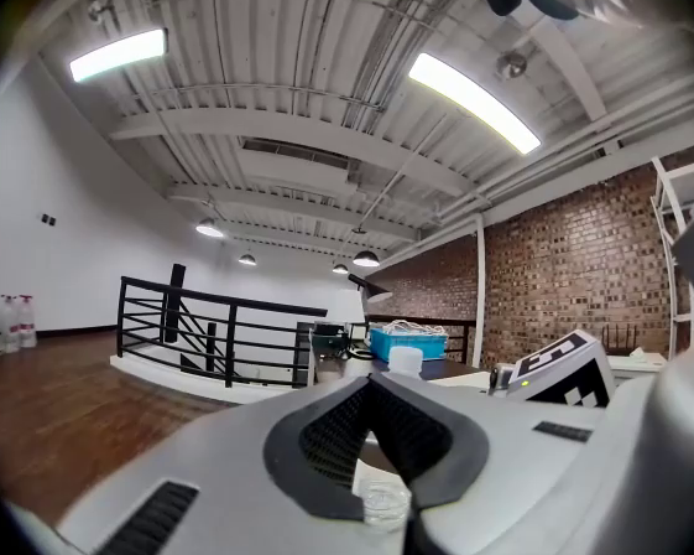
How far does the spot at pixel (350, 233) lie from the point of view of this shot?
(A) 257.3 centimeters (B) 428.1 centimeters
(B) 428.1 centimeters
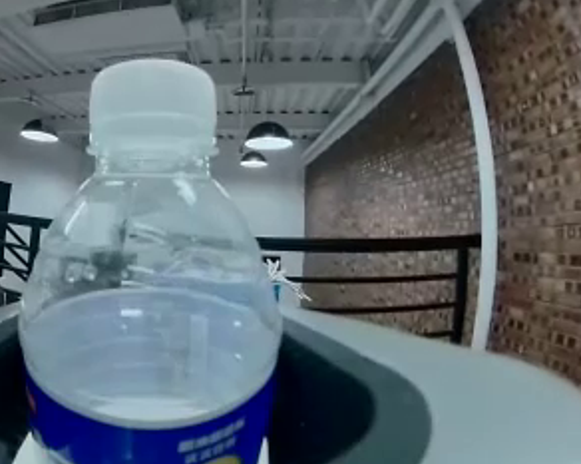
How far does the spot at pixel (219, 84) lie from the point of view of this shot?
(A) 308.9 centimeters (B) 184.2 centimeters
(A) 308.9 centimeters
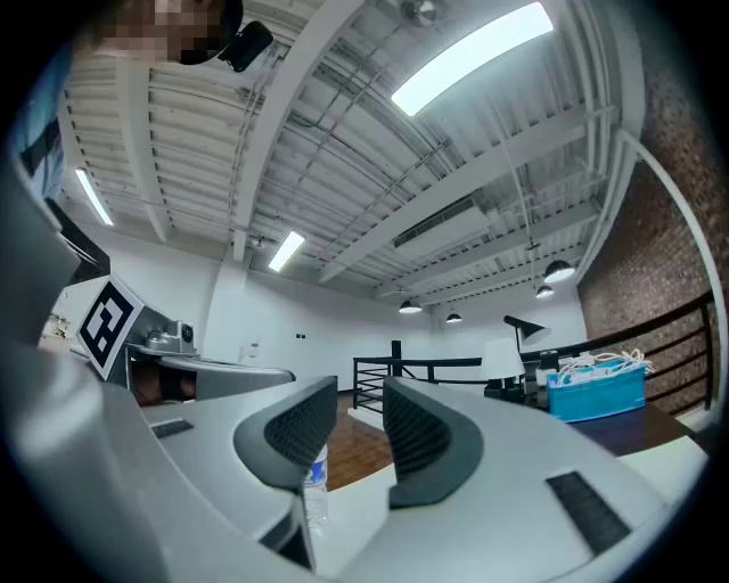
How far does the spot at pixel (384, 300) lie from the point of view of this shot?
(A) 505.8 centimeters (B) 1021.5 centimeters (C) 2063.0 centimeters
(A) 505.8 centimeters
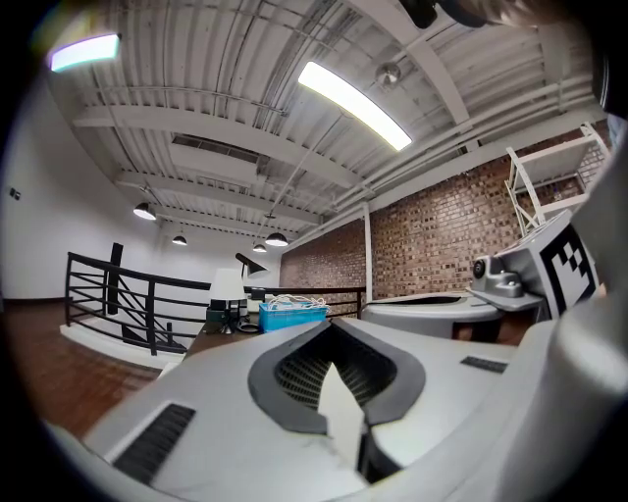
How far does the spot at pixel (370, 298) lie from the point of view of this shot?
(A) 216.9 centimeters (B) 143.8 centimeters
(A) 216.9 centimeters
